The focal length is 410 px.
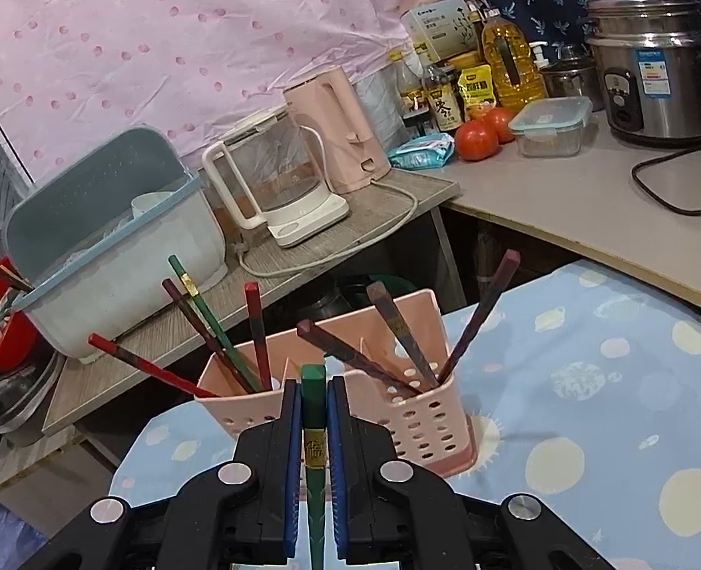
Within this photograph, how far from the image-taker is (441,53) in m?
0.96

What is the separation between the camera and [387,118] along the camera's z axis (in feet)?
3.25

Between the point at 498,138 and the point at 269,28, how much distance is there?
54.9 cm

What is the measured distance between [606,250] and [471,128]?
1.421 ft

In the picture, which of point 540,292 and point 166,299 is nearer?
point 540,292

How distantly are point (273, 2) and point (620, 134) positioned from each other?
0.77 m

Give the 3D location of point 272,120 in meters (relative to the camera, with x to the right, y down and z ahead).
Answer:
(-0.124, -0.270, 0.632)

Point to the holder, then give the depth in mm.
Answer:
(419,417), 275 mm

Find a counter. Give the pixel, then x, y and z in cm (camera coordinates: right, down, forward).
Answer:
[612, 217], at (33.7, -8.6, 44.6)

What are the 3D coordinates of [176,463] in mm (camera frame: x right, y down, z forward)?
(-207, 216, 432)

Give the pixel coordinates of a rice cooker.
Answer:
[652,64]

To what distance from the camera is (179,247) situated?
2.026ft

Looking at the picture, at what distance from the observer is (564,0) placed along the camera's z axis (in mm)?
745

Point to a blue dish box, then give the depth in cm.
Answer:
(113, 244), 55.7 cm

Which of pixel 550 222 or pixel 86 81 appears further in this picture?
pixel 86 81

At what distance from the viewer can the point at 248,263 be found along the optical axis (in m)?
0.71

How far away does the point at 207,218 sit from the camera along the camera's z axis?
2.135ft

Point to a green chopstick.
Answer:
[314, 483]

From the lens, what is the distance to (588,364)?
33.7cm

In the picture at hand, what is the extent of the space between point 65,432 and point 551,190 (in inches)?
37.16

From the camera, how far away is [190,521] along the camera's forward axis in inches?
2.33

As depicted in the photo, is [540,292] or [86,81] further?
[86,81]
